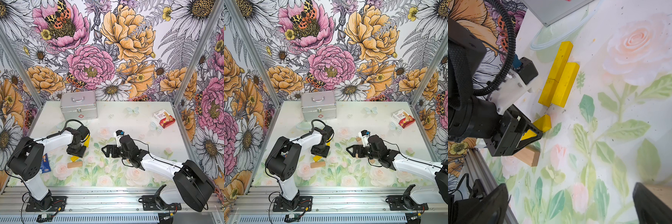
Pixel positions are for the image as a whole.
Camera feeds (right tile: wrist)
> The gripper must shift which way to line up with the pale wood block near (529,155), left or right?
left
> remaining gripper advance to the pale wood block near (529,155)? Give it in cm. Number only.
15.2
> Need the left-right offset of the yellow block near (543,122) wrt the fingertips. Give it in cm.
left by 5.9
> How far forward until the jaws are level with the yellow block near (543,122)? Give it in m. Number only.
0.181
